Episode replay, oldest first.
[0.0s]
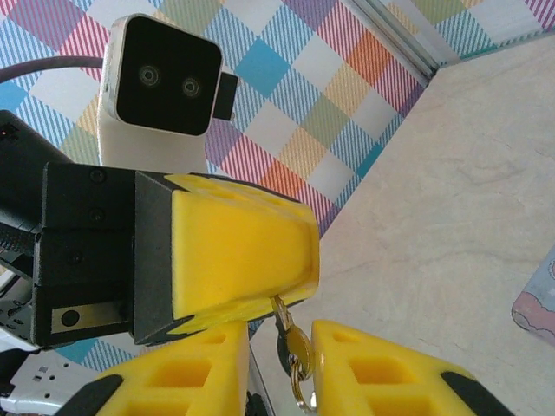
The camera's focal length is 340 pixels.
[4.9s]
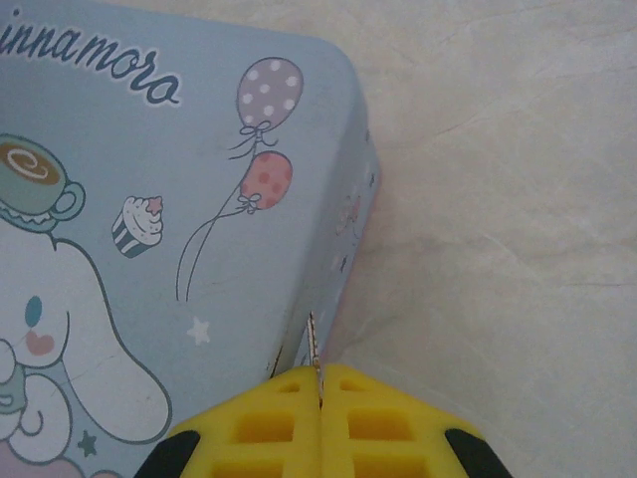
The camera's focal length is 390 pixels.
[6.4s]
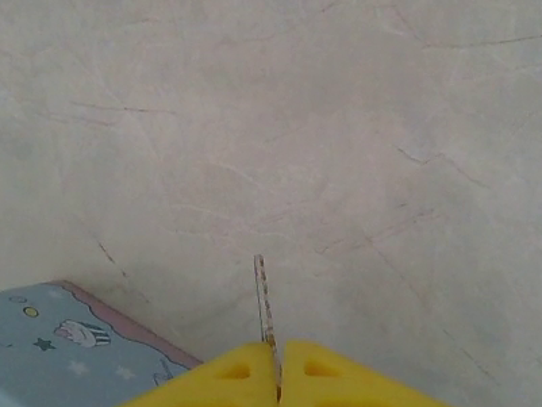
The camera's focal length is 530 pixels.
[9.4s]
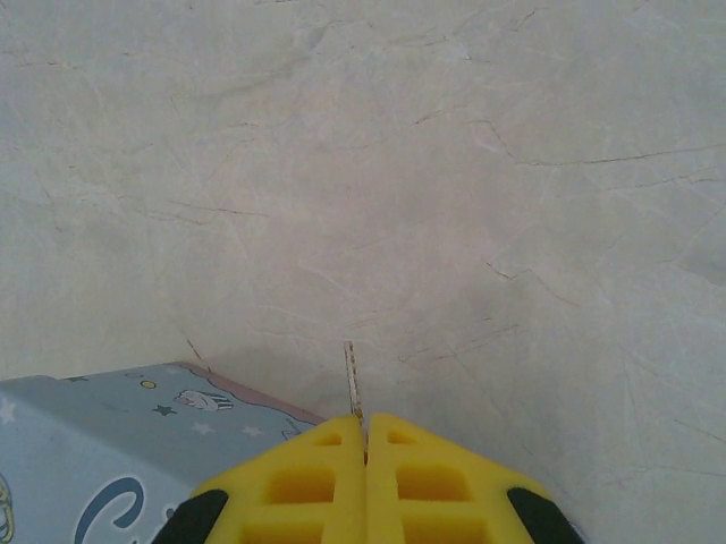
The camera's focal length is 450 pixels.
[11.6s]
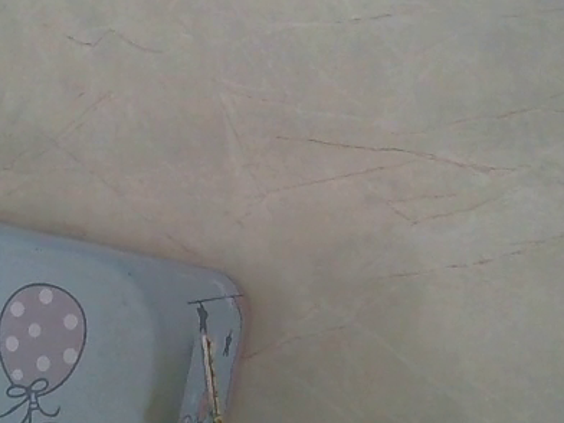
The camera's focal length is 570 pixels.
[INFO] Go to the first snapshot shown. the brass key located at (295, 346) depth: 8.9 cm.
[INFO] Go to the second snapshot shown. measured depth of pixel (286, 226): 8.3 cm.
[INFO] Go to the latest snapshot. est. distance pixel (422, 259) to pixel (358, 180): 2.7 cm.
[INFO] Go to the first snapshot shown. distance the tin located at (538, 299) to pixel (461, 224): 20.5 cm.
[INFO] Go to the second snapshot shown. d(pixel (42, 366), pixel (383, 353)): 11.0 cm.
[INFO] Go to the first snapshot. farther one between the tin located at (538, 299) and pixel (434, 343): Pixel (434, 343).
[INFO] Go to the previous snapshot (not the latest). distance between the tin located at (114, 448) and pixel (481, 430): 11.0 cm.
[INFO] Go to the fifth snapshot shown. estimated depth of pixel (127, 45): 17.0 cm.
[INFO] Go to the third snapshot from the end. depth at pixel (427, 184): 18.0 cm.
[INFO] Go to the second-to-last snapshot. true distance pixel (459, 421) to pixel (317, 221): 8.9 cm.
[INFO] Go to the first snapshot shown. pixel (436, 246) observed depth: 44.9 cm.
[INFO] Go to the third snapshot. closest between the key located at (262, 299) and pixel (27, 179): The key located at (262, 299).
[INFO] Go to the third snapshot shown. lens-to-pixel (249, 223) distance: 19.7 cm.
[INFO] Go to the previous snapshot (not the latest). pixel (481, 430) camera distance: 15.0 cm.
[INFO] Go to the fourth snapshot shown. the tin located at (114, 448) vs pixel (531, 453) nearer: The tin located at (114, 448).
